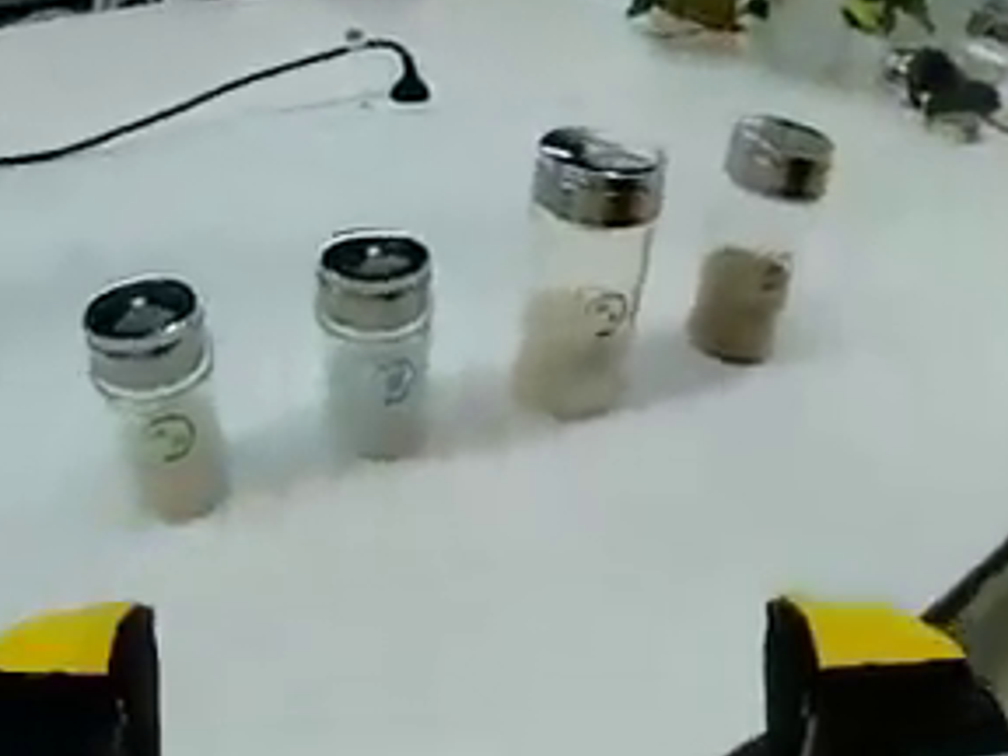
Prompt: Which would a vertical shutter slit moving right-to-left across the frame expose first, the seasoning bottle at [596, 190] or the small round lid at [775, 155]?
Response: The small round lid.

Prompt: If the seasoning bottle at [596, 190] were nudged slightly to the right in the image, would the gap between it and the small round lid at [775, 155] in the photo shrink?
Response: Yes.

